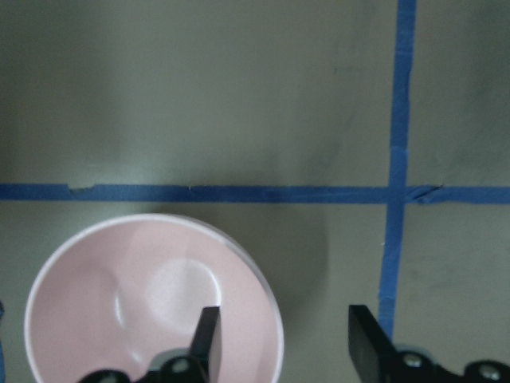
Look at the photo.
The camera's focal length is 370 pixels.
Measured along the approach axis, the fingertips are short of the small deep pink bowl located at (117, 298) by 5.8cm.
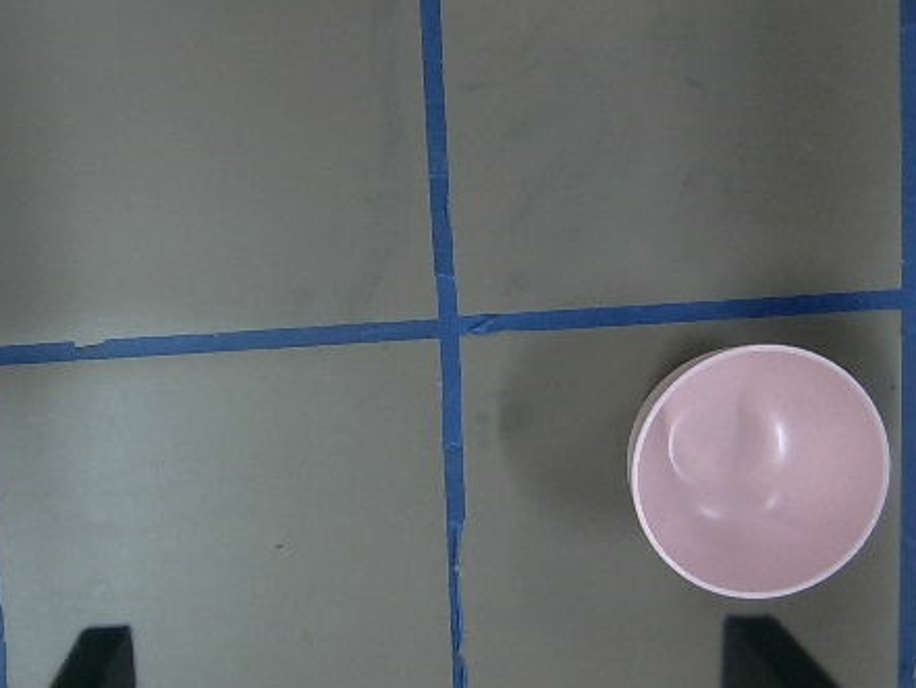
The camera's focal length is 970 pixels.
Measured along the approach axis, the fingertips are short of the small deep pink bowl located at (759, 458) by 32.9cm.
